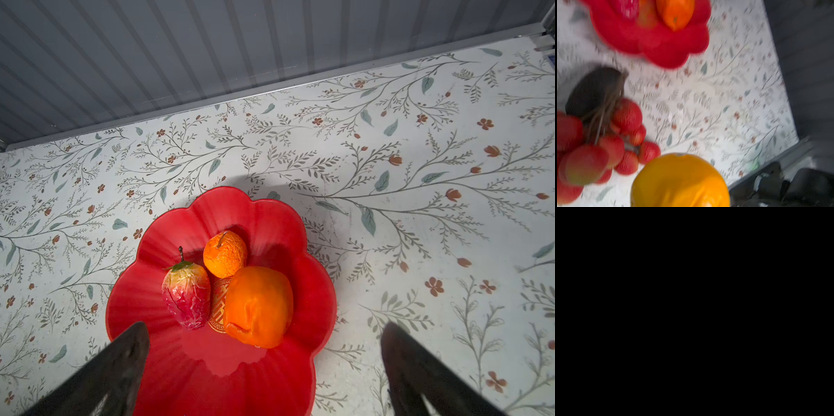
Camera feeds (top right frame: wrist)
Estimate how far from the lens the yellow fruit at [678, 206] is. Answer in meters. About 0.057 m.
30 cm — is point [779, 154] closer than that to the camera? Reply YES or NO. NO.
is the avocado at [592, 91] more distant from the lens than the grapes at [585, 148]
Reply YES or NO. YES.
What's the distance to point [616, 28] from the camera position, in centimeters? About 26.8 cm.
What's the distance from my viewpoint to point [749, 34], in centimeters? About 51.1 cm.
